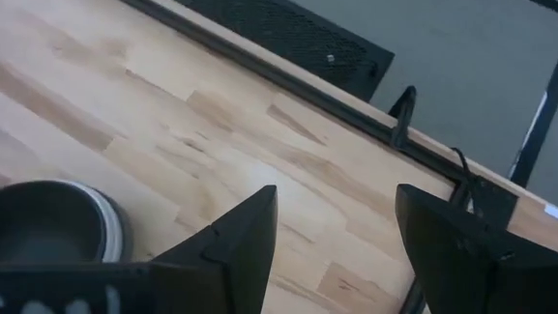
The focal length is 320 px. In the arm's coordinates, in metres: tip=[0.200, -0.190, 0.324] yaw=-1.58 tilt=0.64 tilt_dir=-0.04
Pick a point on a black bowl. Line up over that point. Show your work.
Black bowl: pixel (50, 223)
Going straight down, the gripper lands at: (309, 223)
Gap right in the picture ≈ -0.289 m
Gap up in the picture ≈ -0.006 m
Picture right, in the arm's axes = (cos(yaw), sin(yaw)) = (cos(-1.58), sin(-1.58)) = (-0.009, -1.000)
Picture up, in the arm's axes = (-sin(yaw), cos(yaw)) = (1.000, -0.009)
Move = gap right × picture right + gap up × picture up = -0.289 × (-0.009, -1.000) + (-0.006) × (1.000, -0.009) = (-0.003, 0.289) m
New position = tip + move = (0.200, -0.190) + (-0.003, 0.289) = (0.197, 0.099) m
Length of the move = √((-0.003)² + 0.289²) = 0.289 m
Lined up before the move (within 0.02 m)? 0.289 ≥ 0.02, so no
